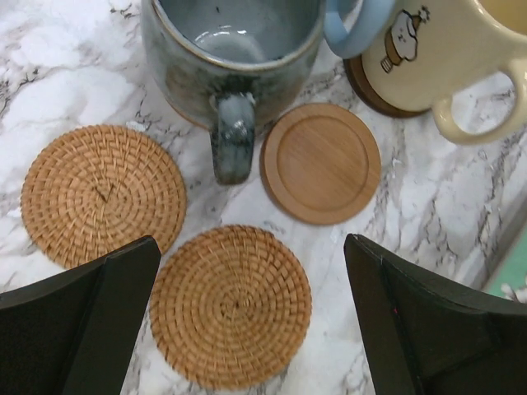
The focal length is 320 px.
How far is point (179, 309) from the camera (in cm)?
20.8
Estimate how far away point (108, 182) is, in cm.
20.6
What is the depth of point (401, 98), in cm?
23.5
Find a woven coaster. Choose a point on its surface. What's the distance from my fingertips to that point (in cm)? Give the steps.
Where the fingertips would meet: pixel (250, 242), depth ≈ 14.9 cm
Woven coaster: pixel (231, 299), depth ≈ 21.4 cm
Ahead = object depth − fingertip depth = 21.4 − 14.9 = 6.5 cm
Right of the fingertips ≈ -1.6 cm
Down from the fingertips ≈ 4.7 cm
Total distance = √(ahead² + right² + down²) = √(6.5² + (-1.6)² + 4.7²) = 8.2 cm
